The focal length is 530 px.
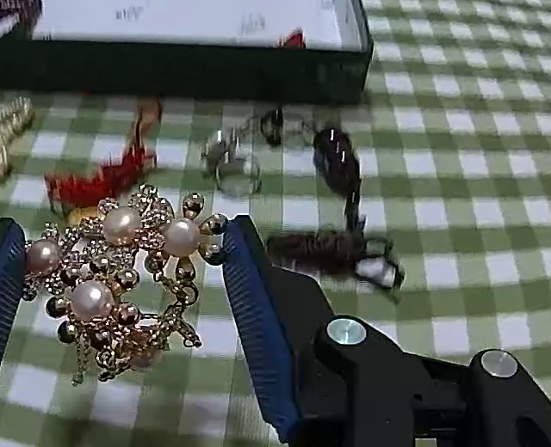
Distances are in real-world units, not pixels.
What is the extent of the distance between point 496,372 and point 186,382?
116 millimetres

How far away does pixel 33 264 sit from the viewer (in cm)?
11.6

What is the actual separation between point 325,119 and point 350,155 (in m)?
0.037

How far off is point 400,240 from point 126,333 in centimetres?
12.9

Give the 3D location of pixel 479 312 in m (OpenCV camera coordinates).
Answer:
(0.081, 0.038, 0.197)

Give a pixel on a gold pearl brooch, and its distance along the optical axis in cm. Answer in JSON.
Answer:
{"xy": [121, 278], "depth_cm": 12.0}

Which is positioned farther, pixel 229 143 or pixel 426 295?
pixel 229 143

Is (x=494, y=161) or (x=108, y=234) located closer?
(x=108, y=234)

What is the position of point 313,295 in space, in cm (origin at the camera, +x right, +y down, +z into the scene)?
(0.7, 1.3, 9.7)

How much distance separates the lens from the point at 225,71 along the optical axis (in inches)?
9.38

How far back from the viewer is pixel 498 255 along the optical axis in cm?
21.3

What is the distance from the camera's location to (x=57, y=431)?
15.4cm

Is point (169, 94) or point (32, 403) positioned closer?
point (32, 403)

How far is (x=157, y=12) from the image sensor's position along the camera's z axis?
29.8 centimetres

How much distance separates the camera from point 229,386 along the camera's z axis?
17.2 cm

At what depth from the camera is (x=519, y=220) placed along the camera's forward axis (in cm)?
22.5

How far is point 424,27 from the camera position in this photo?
0.312 m

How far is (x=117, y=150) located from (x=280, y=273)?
152 millimetres
